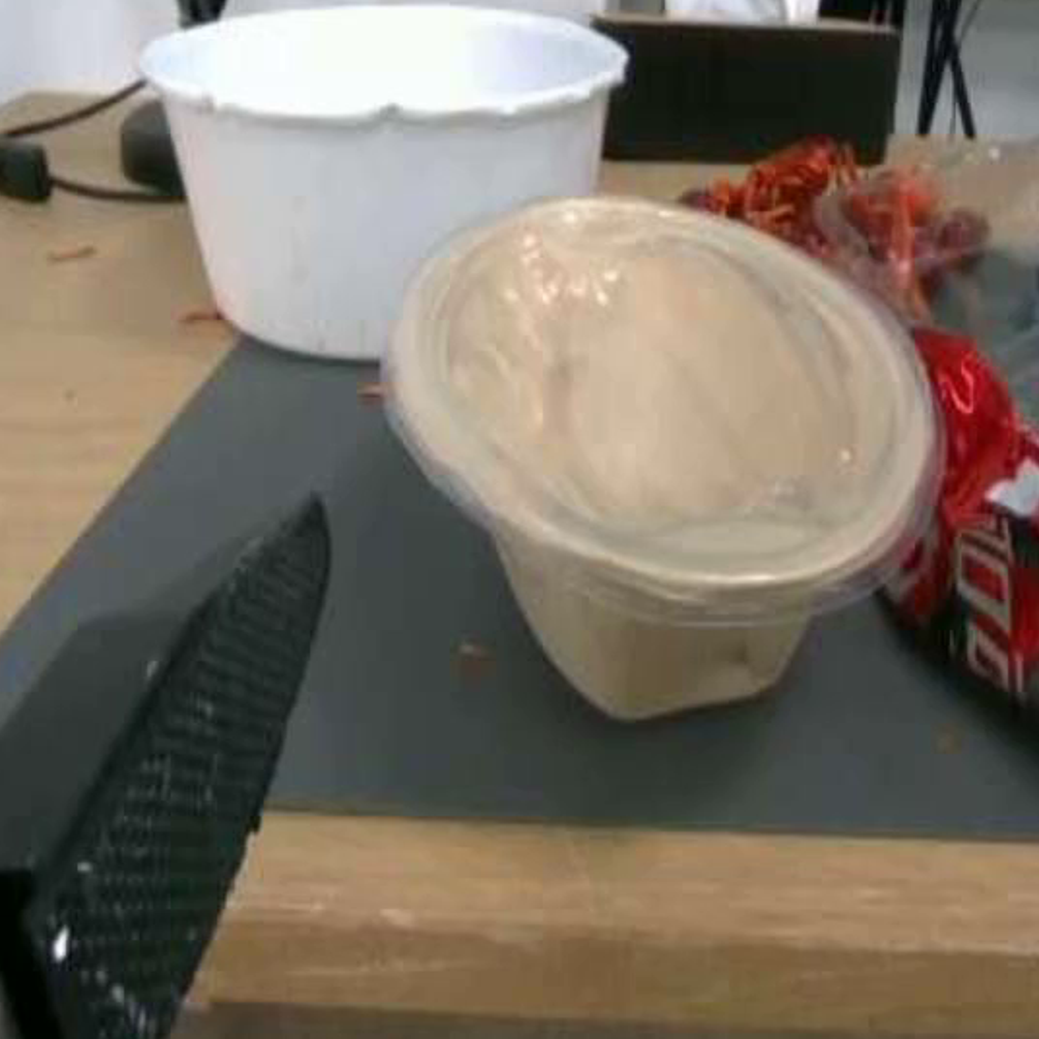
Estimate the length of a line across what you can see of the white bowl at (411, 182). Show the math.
Physical size ≈ 17.8 cm
Edges: (185, 182), (594, 182)
Size in the image = 594 - 185 = 409 px
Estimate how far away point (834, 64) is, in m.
0.692
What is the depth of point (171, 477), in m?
0.343
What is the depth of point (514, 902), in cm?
20.8
